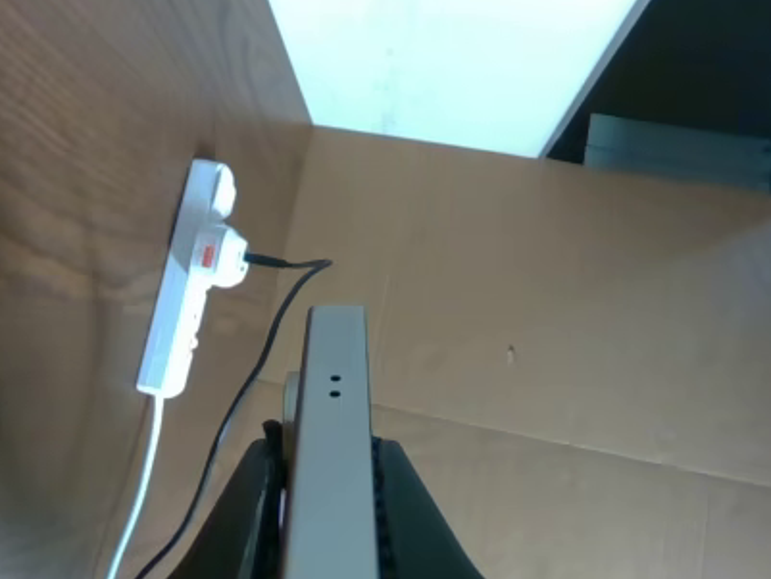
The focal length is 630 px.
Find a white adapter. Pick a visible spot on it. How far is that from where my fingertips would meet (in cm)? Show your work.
Where the fingertips would meet: at (337, 474), depth ~ 9.5 cm
White adapter: at (208, 249), depth ~ 53.0 cm
Forward = object depth - fingertip depth = 53.0 - 9.5 = 43.5 cm
Right of the fingertips ~ -11.4 cm
Down from the fingertips ~ -3.7 cm
Distance = sqrt(forward**2 + right**2 + down**2) = sqrt(43.5**2 + (-11.4)**2 + (-3.7)**2) = 45.1 cm
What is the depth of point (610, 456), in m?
0.857
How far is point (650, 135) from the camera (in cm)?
94.6
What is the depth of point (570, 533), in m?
0.841
